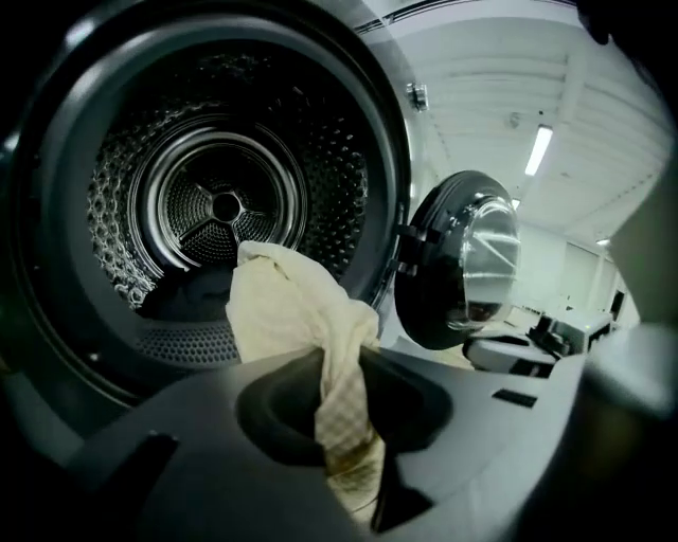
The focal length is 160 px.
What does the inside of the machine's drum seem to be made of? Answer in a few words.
Shiny perforated metal

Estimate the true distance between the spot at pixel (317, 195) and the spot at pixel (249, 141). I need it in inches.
Roughly 11.7 in

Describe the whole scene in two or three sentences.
A gripper holds a pale cloth in front of the open drum of a washer or dryer. The machine's round door is swung out to the right. Behind it is a bright room with white walls, ceiling lights and some equipment in the background.

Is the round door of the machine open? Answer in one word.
Yes

